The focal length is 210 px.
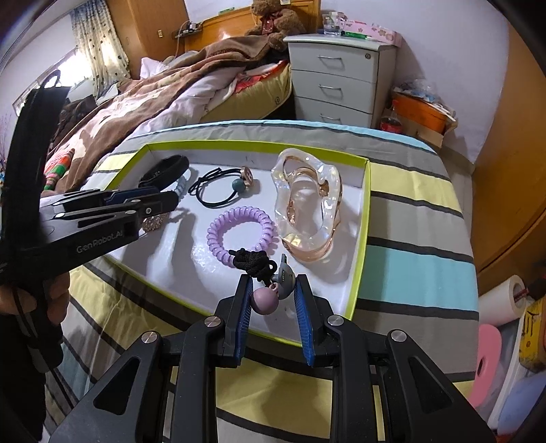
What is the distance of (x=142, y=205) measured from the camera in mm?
135

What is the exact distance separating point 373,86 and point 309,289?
0.839m

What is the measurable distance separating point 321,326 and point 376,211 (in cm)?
13.0

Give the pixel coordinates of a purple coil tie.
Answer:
[238, 232]

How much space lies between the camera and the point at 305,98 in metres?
0.825

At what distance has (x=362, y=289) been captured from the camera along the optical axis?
0.439ft

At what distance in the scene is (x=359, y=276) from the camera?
0.107 m

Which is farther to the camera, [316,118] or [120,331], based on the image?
[316,118]

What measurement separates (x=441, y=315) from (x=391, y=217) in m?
0.095

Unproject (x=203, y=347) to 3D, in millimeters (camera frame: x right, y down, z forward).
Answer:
(-24, 42, 62)

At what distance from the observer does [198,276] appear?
0.506 ft

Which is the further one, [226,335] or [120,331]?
[120,331]

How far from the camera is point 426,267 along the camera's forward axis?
5.18 inches

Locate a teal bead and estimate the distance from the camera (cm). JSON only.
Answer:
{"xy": [238, 185], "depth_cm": 18.7}

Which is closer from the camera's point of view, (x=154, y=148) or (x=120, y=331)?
(x=120, y=331)

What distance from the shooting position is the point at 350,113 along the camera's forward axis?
0.753m

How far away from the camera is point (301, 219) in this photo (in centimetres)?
17.1

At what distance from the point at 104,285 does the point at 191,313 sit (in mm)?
114

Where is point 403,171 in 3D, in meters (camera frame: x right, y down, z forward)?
(0.143, -0.062, 0.190)
